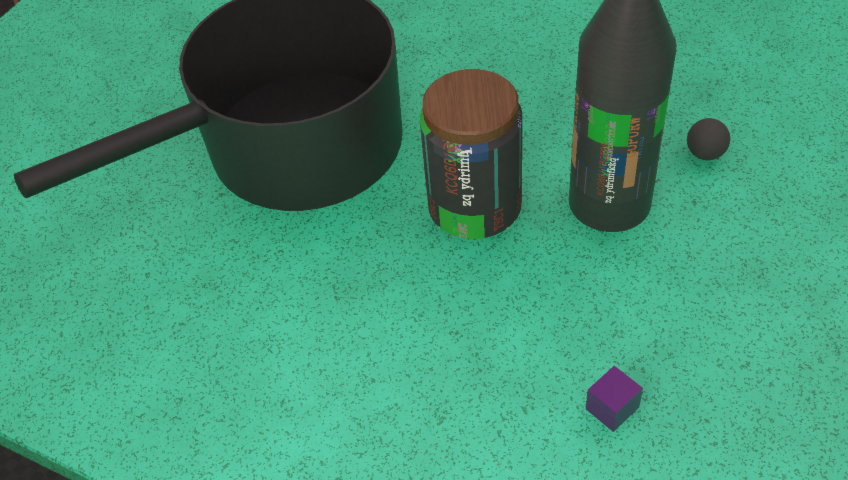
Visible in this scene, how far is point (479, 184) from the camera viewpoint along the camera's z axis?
85.7 centimetres

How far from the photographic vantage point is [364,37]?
3.311 ft

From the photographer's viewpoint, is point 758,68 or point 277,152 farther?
point 758,68

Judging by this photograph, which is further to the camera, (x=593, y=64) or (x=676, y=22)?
(x=676, y=22)

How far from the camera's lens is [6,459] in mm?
1777

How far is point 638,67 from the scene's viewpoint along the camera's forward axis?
768 millimetres

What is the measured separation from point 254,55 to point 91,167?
25.8 centimetres

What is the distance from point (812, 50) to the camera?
1.051 meters

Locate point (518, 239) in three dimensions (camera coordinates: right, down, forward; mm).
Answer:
(86, 0, 917)

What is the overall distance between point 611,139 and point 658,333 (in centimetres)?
16.7

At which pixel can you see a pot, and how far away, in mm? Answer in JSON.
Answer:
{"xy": [273, 85], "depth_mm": 1067}

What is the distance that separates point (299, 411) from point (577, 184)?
31.3 cm

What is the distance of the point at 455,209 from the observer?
0.887 metres

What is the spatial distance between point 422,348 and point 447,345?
0.069 feet

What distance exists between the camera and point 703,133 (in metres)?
0.936

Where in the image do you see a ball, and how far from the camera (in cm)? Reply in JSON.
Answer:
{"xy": [708, 139], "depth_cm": 93.4}

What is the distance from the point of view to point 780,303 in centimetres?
85.4

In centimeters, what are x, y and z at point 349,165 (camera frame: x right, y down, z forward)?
(-6.9, -6.9, 92.9)

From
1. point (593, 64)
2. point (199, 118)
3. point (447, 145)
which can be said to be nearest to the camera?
point (593, 64)
